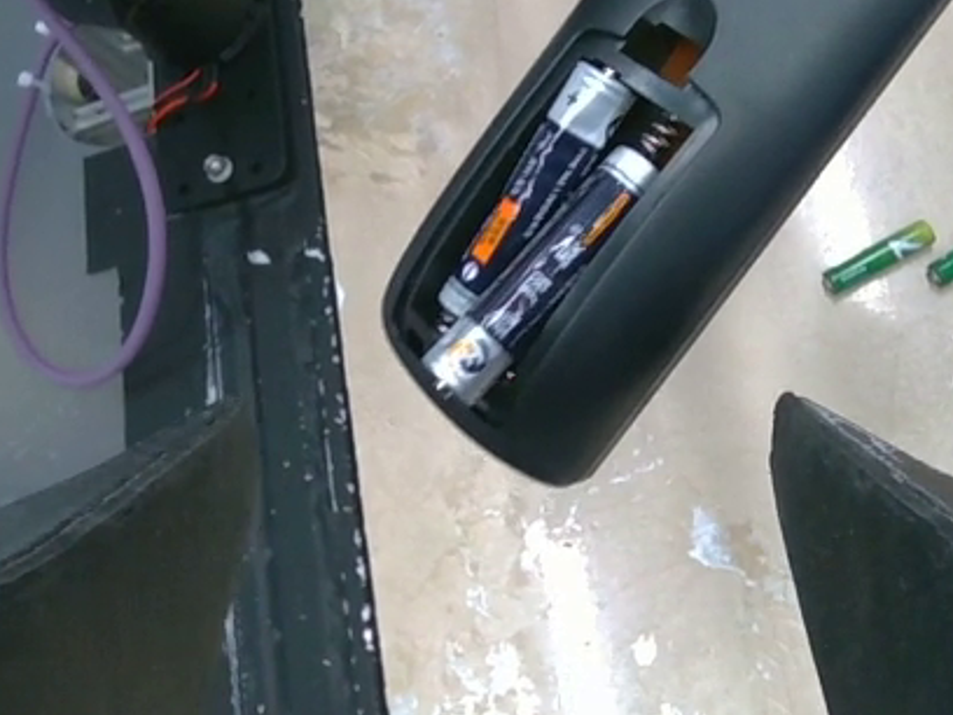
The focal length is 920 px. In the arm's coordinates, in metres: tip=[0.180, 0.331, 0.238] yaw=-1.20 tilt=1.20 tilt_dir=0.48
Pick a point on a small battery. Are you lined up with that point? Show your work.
Small battery: at (561, 153)
Where the gripper would land, going straight down: (512, 416)
Offset right in the image ≈ 0.015 m
Offset up in the image ≈ 0.032 m
Image right, in the arm's axes = (cos(yaw), sin(yaw)) = (cos(-1.20), sin(-1.20)) = (0.362, -0.932)
Image up, in the arm's axes = (-sin(yaw), cos(yaw)) = (0.932, 0.362)
Move = offset right × image right + offset up × image up = 0.015 × (0.362, -0.932) + 0.032 × (0.932, 0.362) = (0.035, -0.002) m
Target = tip + move = (0.180, 0.331) + (0.035, -0.002) = (0.215, 0.329) m
Length of the move = √(0.035² + (-0.002)²) = 0.035 m
Lined up (within 0.02 m)? 0.035 ≥ 0.02, so no
